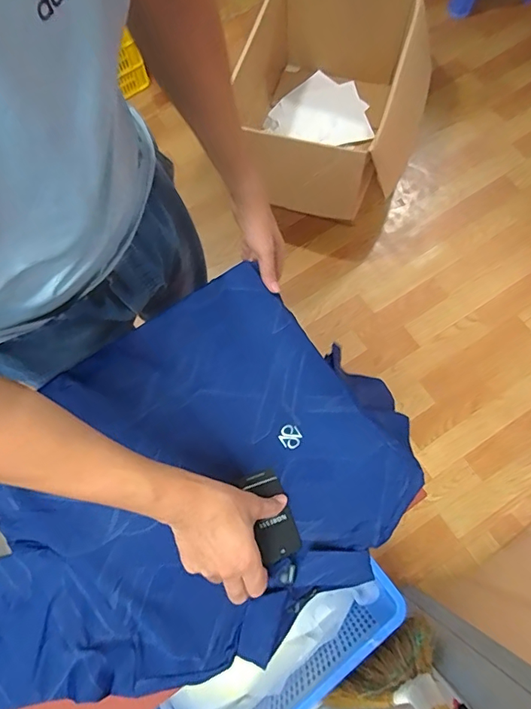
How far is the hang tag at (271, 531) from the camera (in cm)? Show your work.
Opposite edges: (257, 473), (284, 560)
Actual span ≈ 11.0 cm
Span in pixels = √((284 - 257)² + (560 - 473)²) = 91 px
Focal length ≈ 470 px
Distance = focal length × actual span / span in pixels = 470 × 11.0 / 91 = 56.8 cm
